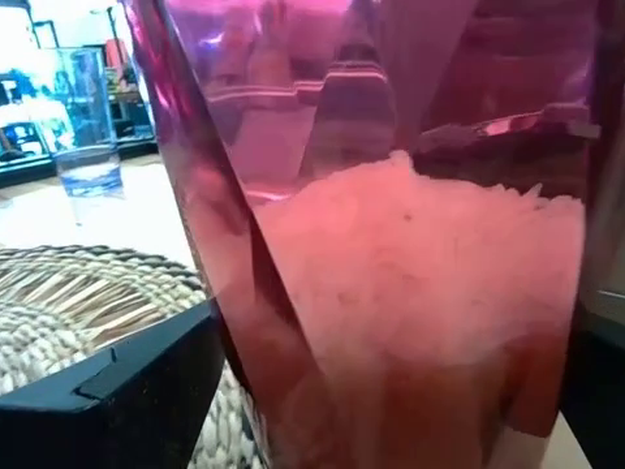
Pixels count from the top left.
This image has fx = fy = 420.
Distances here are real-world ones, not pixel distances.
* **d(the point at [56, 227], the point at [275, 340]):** 38.6 cm
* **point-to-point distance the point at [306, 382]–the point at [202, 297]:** 15.4 cm
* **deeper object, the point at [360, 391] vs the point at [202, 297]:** The point at [202, 297]
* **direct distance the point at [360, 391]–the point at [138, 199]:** 44.2 cm
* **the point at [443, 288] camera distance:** 6.5 cm
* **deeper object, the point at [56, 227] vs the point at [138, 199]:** The point at [138, 199]
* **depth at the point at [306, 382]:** 7.4 cm
